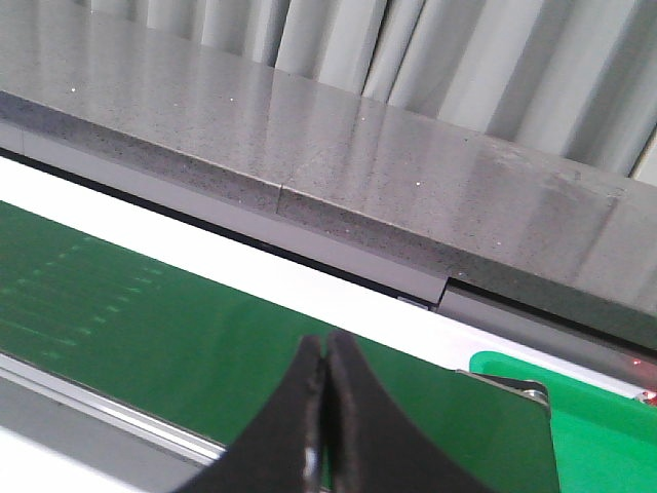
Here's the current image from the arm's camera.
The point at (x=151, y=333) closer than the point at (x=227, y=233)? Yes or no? Yes
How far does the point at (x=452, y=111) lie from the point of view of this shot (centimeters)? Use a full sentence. From the look of it, the point at (x=452, y=111) is 114.8 cm from the camera.
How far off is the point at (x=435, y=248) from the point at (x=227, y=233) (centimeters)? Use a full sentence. The real-world distance between the point at (x=227, y=233) and the point at (x=435, y=248) is approximately 26.4 cm.
